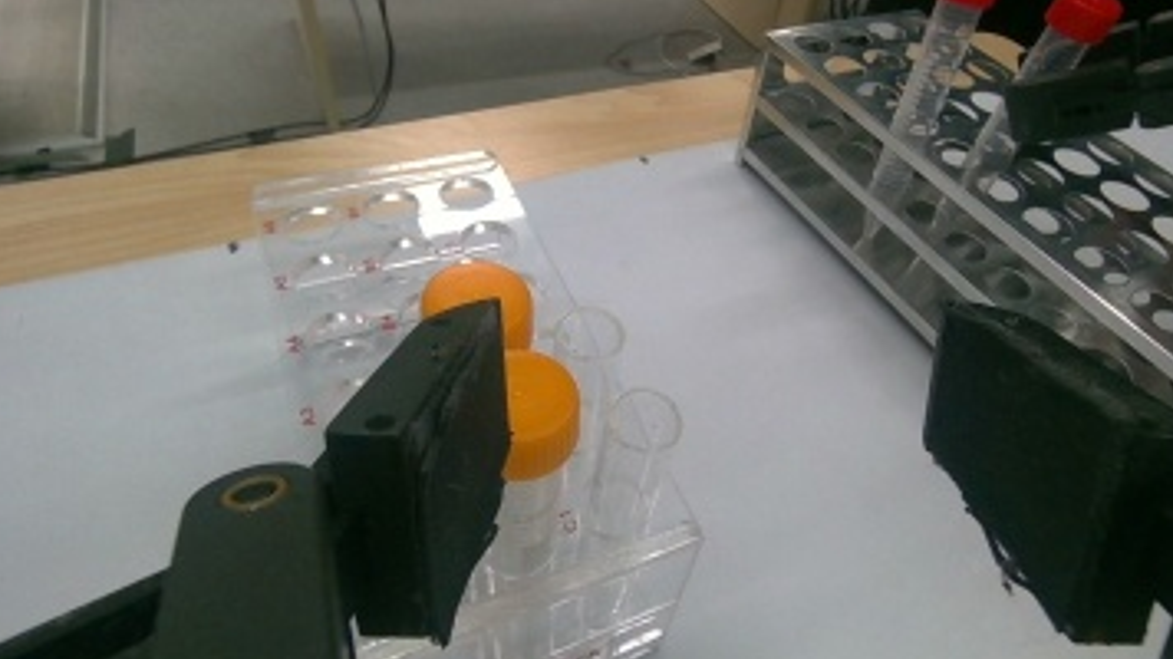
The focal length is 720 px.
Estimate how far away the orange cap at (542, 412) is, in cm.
12.4
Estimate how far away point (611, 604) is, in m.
0.170
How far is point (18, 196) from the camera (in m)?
0.338
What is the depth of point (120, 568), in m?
0.210
